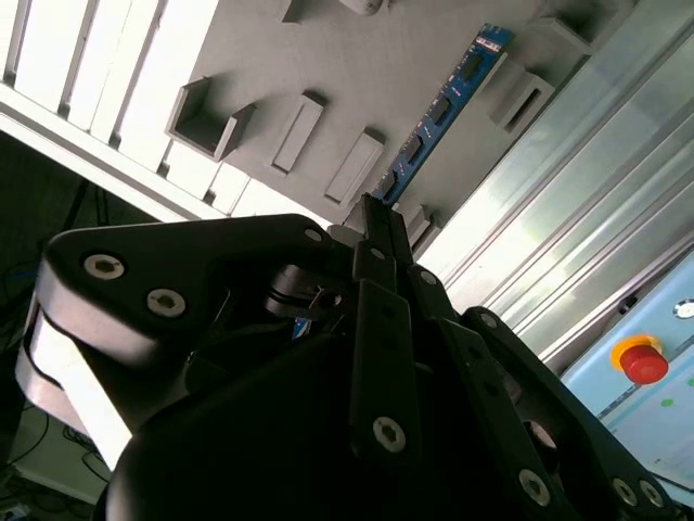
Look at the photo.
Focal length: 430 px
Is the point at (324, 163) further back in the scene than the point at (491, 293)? No.
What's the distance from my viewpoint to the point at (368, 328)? About 3.4 inches.
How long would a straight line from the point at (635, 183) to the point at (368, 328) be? About 11.8 inches.
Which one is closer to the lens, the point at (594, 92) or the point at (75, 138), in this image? The point at (594, 92).
